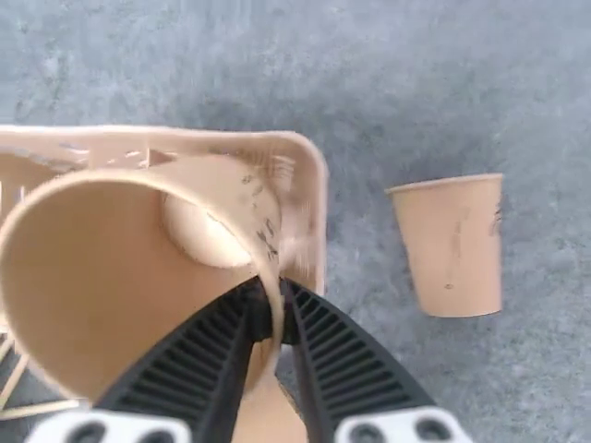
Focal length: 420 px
The camera is separated from point x=121, y=390 by 8 centimetres.
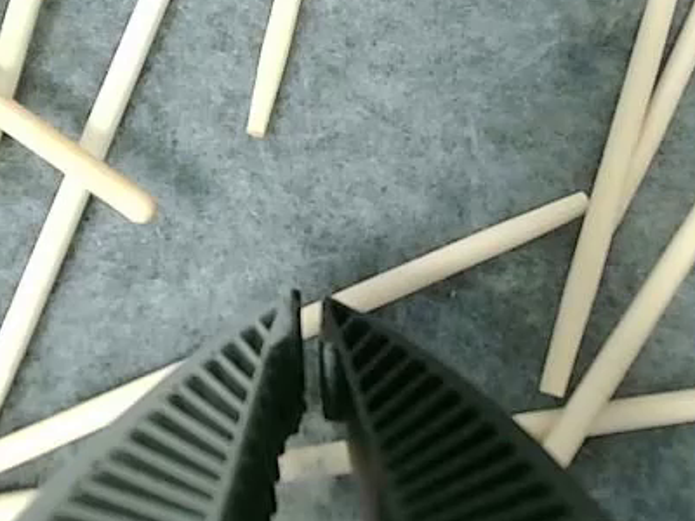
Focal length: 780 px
The camera is separated from point x=645, y=480 by 14 centimetres.
